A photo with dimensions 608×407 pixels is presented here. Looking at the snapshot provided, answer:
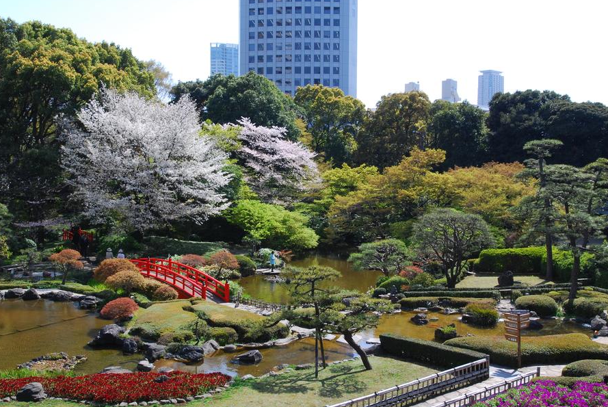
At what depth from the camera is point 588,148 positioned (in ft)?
153

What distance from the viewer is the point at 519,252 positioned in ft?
102

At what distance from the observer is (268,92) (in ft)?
160

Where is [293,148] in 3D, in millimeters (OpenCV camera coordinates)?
(-855, -4321, 43849)

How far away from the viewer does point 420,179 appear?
121 ft

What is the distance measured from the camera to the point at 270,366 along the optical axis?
57.5ft

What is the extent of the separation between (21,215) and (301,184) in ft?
65.1

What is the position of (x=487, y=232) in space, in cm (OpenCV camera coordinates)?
(869, 138, 2687)

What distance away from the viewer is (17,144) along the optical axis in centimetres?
3453

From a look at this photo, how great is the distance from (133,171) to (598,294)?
24.8 m

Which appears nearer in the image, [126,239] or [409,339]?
[409,339]

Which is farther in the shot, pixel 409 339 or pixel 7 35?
pixel 7 35

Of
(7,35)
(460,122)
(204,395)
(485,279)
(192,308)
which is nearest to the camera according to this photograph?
(204,395)

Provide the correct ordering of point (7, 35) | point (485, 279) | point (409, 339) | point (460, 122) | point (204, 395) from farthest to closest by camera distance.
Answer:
point (460, 122)
point (7, 35)
point (485, 279)
point (409, 339)
point (204, 395)

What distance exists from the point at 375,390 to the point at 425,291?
1280 centimetres

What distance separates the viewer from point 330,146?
184ft

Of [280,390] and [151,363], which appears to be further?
[151,363]

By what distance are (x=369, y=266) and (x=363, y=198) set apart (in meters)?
9.79

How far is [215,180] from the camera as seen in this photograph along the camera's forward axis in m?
35.2

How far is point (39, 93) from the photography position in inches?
1336

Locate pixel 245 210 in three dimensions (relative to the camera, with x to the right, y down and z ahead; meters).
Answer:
(-3.90, 0.45, 37.29)

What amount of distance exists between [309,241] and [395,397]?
2517cm

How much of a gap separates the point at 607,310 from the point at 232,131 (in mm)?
27891
